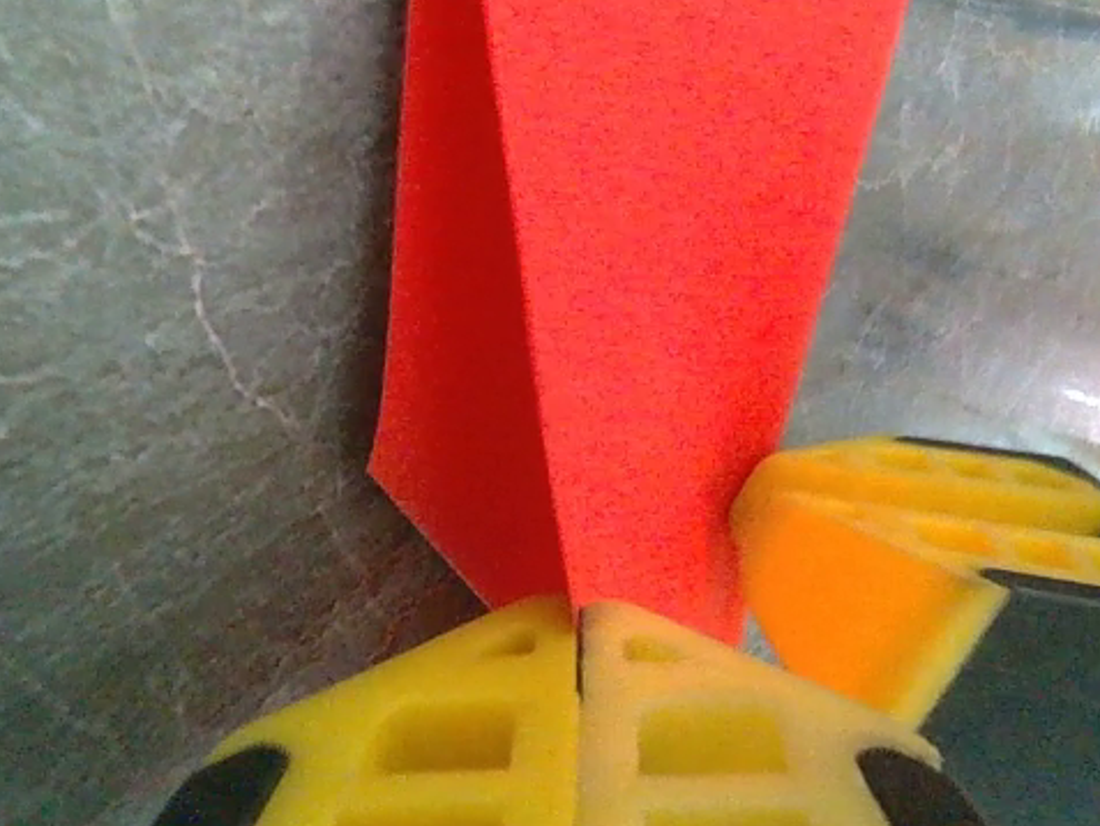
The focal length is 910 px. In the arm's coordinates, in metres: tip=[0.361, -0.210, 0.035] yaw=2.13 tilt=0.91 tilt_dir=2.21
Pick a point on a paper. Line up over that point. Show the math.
Paper: pixel (665, 151)
Where the gripper would land: (484, 587)
Gap right in the picture ~ 0.036 m
Gap up in the picture ~ 0.044 m
Picture right, in the arm's axes = (cos(yaw), sin(yaw)) = (cos(2.13), sin(2.13)) = (-0.531, 0.848)
Picture up, in the arm's axes = (-sin(yaw), cos(yaw)) = (-0.848, -0.531)
Move = gap right * picture right + gap up * picture up = 0.036 * (-0.531, 0.848) + 0.044 * (-0.848, -0.531) = (-0.056, 0.007) m
New position = tip + move = (0.361, -0.210) + (-0.056, 0.007) = (0.305, -0.203) m
Distance to move = sqrt((-0.056)**2 + 0.007**2) = 0.056 m
Lined up to begin with (within 0.02 m)? 0.056 >= 0.02, so no
